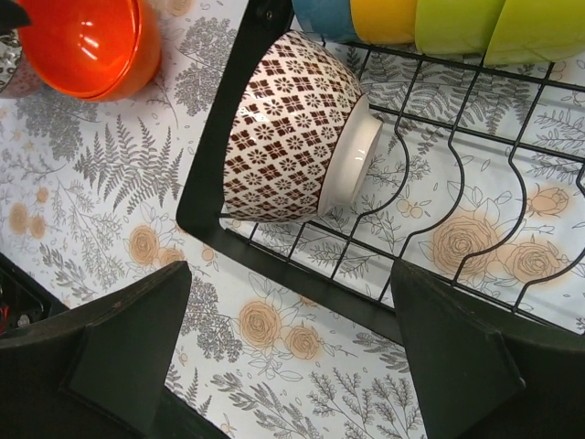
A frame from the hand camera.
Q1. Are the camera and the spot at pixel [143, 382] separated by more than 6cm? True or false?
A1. true

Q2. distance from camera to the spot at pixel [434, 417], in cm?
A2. ~10cm

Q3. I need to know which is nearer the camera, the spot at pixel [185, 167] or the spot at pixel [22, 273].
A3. the spot at pixel [185, 167]

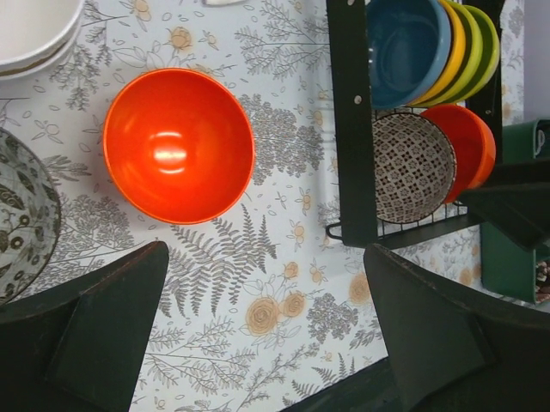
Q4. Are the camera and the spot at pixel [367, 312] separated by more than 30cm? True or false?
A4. true

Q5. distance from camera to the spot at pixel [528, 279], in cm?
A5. ~53cm

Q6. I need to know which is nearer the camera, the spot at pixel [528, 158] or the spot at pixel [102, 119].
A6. the spot at pixel [102, 119]

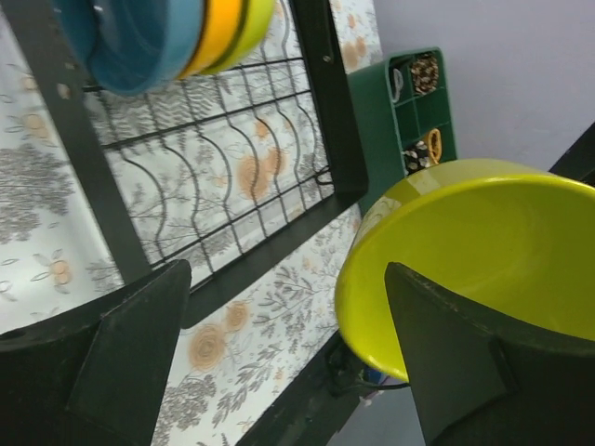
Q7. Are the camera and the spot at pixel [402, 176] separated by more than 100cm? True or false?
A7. false

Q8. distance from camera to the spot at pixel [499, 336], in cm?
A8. ~7cm

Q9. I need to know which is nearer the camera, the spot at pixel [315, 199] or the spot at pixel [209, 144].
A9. the spot at pixel [209, 144]

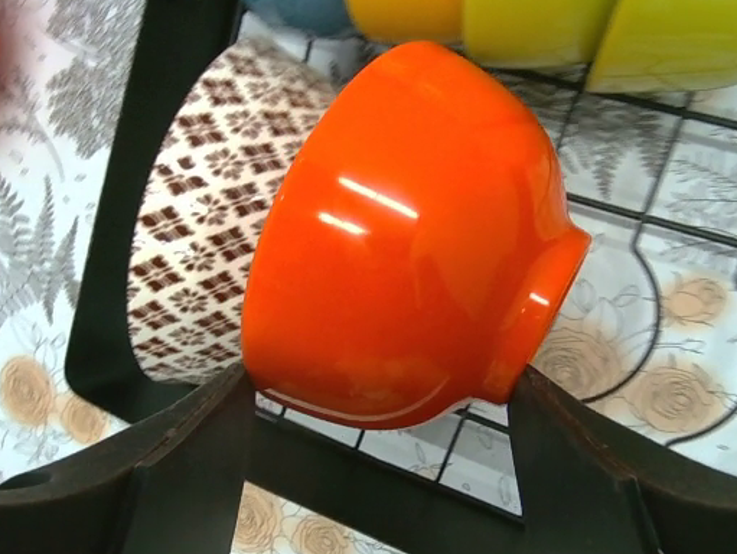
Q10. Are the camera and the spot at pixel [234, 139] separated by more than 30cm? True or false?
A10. false

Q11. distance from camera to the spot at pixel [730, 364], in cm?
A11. ~21cm

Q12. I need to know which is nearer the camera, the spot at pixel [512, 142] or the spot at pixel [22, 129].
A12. the spot at pixel [512, 142]

